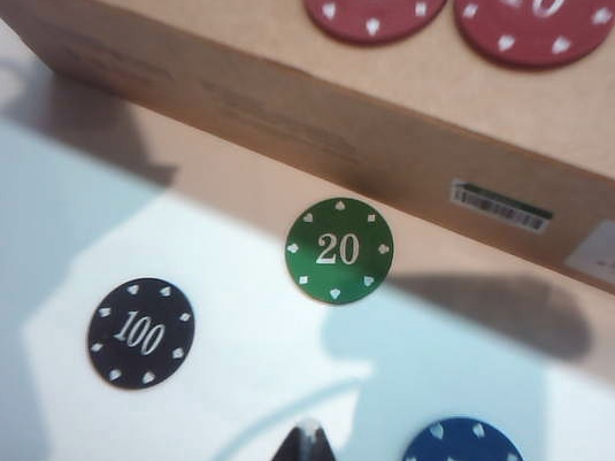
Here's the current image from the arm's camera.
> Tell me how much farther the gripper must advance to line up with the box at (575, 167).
4.4 cm
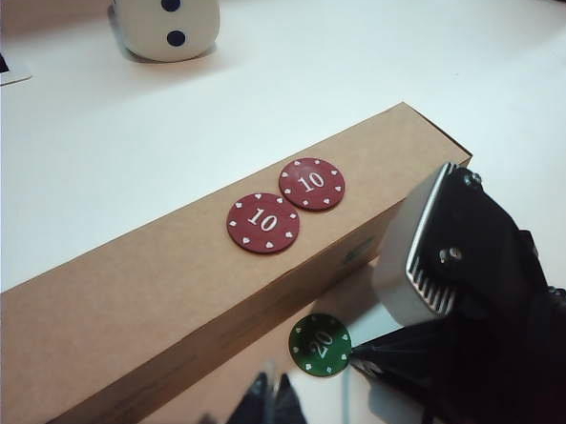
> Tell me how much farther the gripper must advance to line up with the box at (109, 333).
7.4 cm
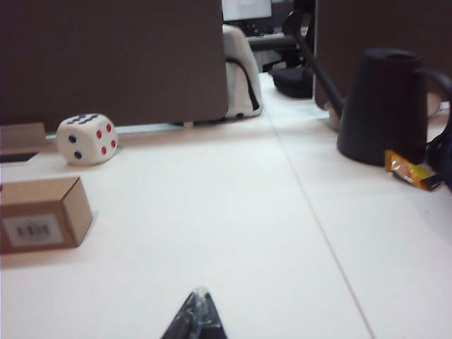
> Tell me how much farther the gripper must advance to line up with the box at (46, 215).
21.9 cm
